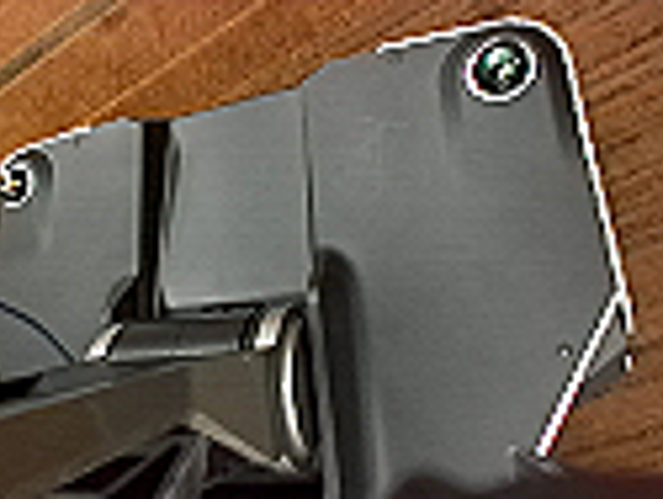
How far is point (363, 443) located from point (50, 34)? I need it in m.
0.884

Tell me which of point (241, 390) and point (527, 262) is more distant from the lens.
point (527, 262)

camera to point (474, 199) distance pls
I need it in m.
0.419

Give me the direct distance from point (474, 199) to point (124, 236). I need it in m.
0.353

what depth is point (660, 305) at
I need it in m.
0.601

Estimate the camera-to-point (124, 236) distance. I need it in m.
0.499

